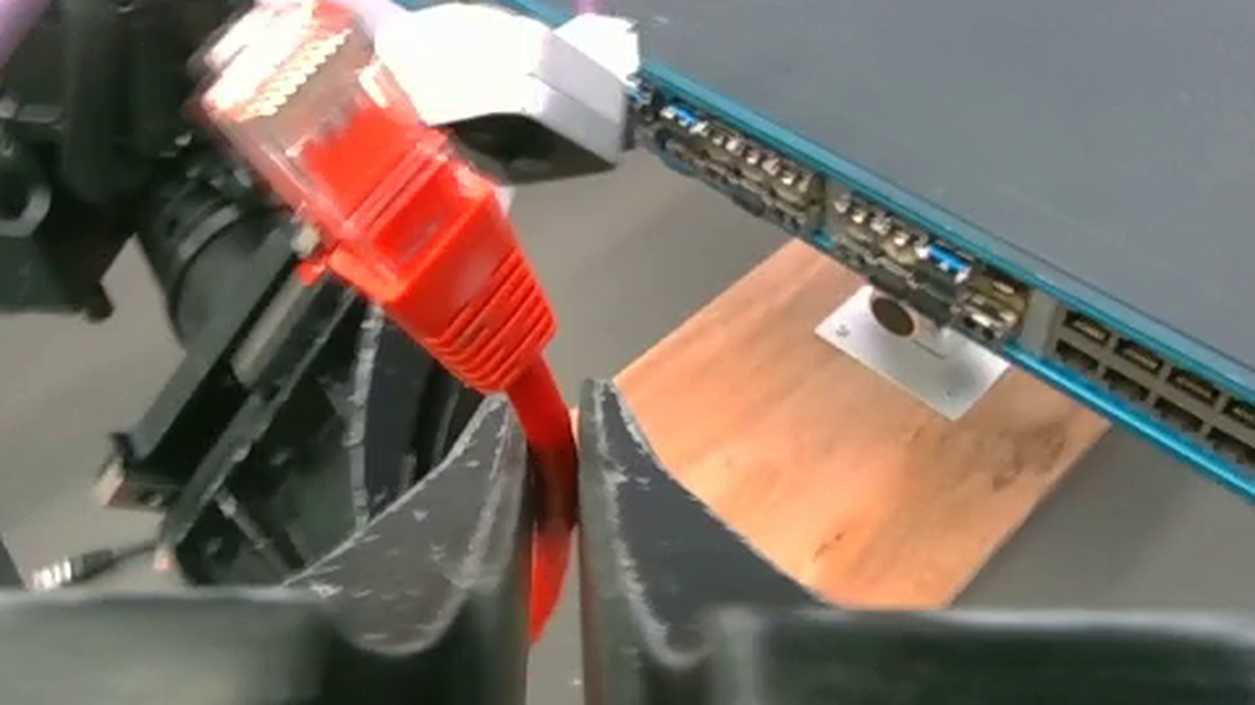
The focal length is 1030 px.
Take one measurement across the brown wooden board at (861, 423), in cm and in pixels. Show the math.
Actual size ≈ 22.0 cm
Edges: (718, 298), (1000, 545)
Apparent size = √((1000 − 718)² + (545 − 298)²) = 375 px
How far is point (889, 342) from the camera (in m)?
0.61
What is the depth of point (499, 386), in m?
0.10
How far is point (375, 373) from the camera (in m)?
0.23
